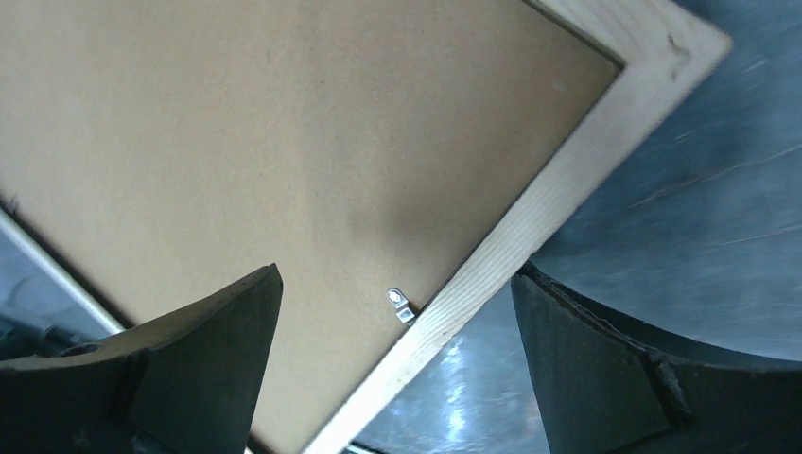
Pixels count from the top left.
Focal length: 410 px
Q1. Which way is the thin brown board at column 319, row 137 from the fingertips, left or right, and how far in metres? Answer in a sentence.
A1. Centering the tool tip on the thin brown board at column 319, row 137 calls for a sideways translation of 0.032 m to the left.

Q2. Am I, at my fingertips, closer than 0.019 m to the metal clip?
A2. No.

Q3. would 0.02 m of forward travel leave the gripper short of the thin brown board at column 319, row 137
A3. Yes.

